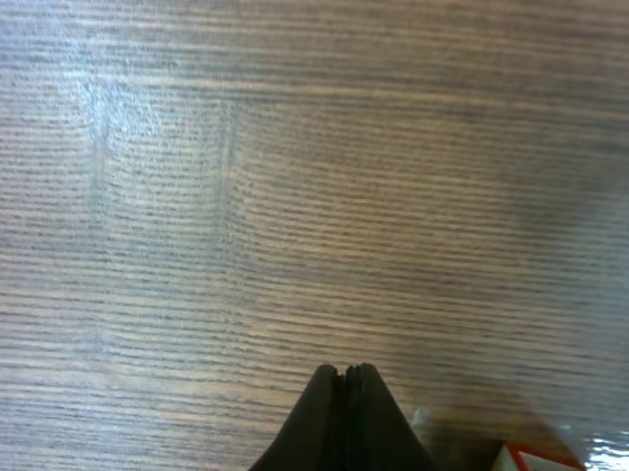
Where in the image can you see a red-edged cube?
(535, 459)

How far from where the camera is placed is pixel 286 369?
0.446 ft

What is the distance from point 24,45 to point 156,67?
0.037 metres

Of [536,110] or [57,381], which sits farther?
[57,381]

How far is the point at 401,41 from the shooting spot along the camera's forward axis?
11.5 cm

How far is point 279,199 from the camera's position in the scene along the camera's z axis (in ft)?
0.413

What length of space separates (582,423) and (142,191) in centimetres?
15.7

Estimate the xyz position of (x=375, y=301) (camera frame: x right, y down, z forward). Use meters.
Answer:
(0.019, 0.020, 0.129)

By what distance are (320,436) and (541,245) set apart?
9.3 cm

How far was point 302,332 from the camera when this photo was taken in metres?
0.133

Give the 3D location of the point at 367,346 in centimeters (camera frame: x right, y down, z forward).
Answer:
(1.7, 3.5, 13.2)

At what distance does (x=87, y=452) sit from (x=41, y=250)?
69 mm

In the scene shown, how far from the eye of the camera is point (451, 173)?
12.0 cm

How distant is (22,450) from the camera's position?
0.489 ft

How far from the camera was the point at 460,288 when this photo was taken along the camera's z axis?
0.126 m

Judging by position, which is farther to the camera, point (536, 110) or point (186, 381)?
point (186, 381)

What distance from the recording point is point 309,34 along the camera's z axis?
0.382 ft
